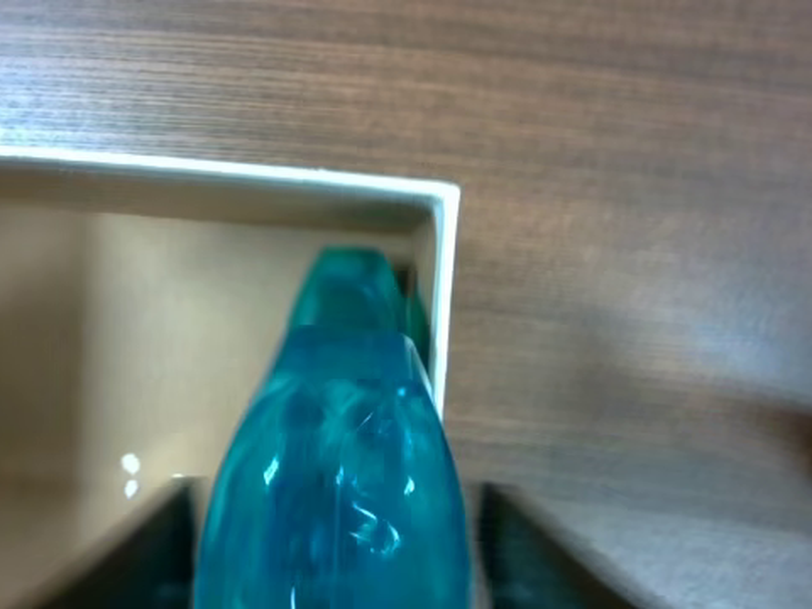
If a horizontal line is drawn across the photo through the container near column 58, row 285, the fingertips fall below it.
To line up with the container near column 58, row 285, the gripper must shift left.
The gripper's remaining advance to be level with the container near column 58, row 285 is 137 mm.
